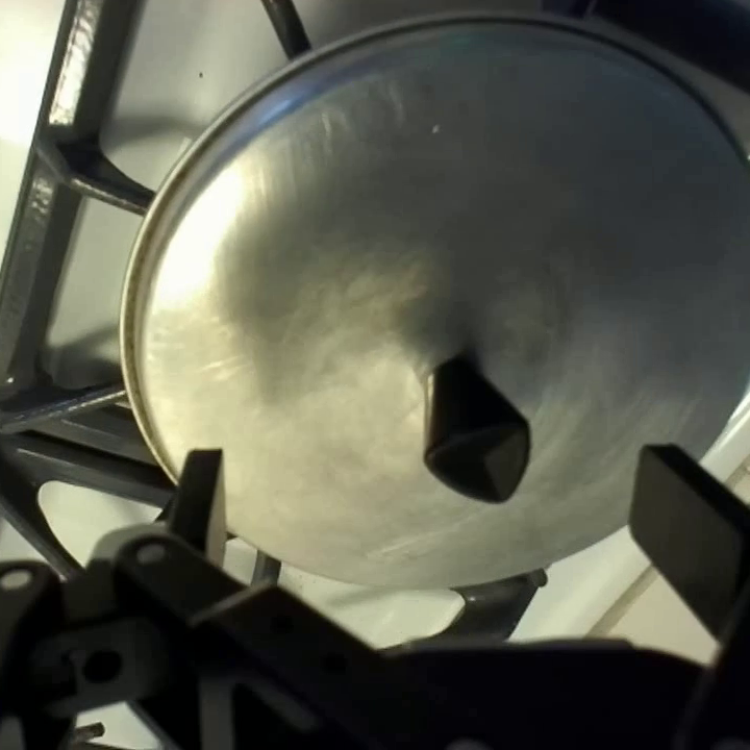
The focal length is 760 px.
Input: What gripper opening do I need for the black knob in cm?
Output: 2.8 cm
Input: How far from the camera would you say the black knob is in cm?
Output: 15.5 cm
Input: In this picture, how far from the camera is the round metal lid in cm?
Output: 17.1 cm
